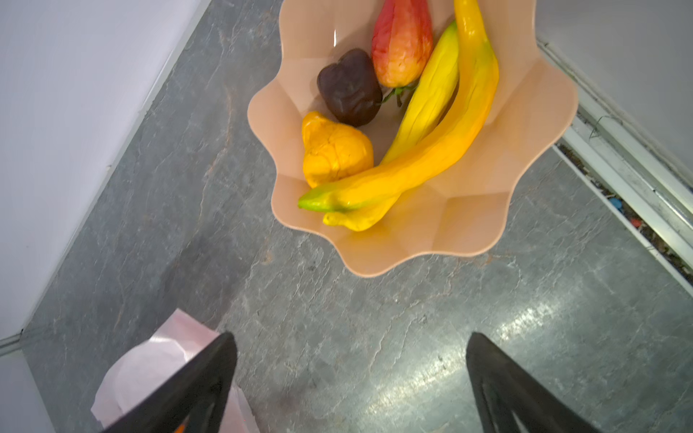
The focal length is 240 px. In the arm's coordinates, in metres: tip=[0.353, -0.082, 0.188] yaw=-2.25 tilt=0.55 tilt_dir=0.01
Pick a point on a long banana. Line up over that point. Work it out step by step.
Long banana: pixel (431, 150)
Where the gripper would land: (399, 265)
Gap right in the image ≈ 0.025 m
Gap up in the image ≈ 0.090 m
Image right, in the arm's axes = (cos(yaw), sin(yaw)) = (cos(-2.25), sin(-2.25)) = (-0.628, -0.778)
Image up, in the arm's axes = (-sin(yaw), cos(yaw)) = (0.778, -0.628)
Move = gap right × image right + gap up × image up = 0.025 × (-0.628, -0.778) + 0.090 × (0.778, -0.628) = (0.054, -0.076) m
Goal = tip + move = (0.353, -0.082) + (0.054, -0.076) = (0.407, -0.158) m
Distance to move = √(0.054² + (-0.076)²) = 0.093 m
Lined up already (within 0.02 m)? 0.093 ≥ 0.02, so no
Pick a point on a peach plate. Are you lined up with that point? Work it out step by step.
Peach plate: pixel (468, 224)
Where the gripper would land: (399, 265)
Gap right in the image ≈ 0.053 m
Gap up in the image ≈ 0.034 m
Image right, in the arm's axes = (cos(yaw), sin(yaw)) = (cos(-2.25), sin(-2.25)) = (-0.628, -0.778)
Image up, in the arm's axes = (-sin(yaw), cos(yaw)) = (0.778, -0.628)
Move = gap right × image right + gap up × image up = 0.053 × (-0.628, -0.778) + 0.034 × (0.778, -0.628) = (-0.007, -0.063) m
Goal = tip + move = (0.353, -0.082) + (-0.007, -0.063) = (0.346, -0.145) m
Distance to move = √((-0.007)² + (-0.063)²) = 0.063 m
Lined up (within 0.02 m)? 0.063 ≥ 0.02, so no
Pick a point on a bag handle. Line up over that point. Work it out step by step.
Bag handle: pixel (157, 356)
Where the gripper would land: (399, 265)
Gap right in the image ≈ -0.229 m
Gap up in the image ≈ -0.094 m
Image right, in the arm's axes = (cos(yaw), sin(yaw)) = (cos(-2.25), sin(-2.25)) = (-0.628, -0.778)
Image up, in the arm's axes = (-sin(yaw), cos(yaw)) = (0.778, -0.628)
Move = gap right × image right + gap up × image up = -0.229 × (-0.628, -0.778) + (-0.094) × (0.778, -0.628) = (0.071, 0.237) m
Goal = tip + move = (0.353, -0.082) + (0.071, 0.237) = (0.424, 0.155) m
Distance to move = √(0.071² + 0.237²) = 0.247 m
Lined up already (within 0.02 m)? 0.247 ≥ 0.02, so no
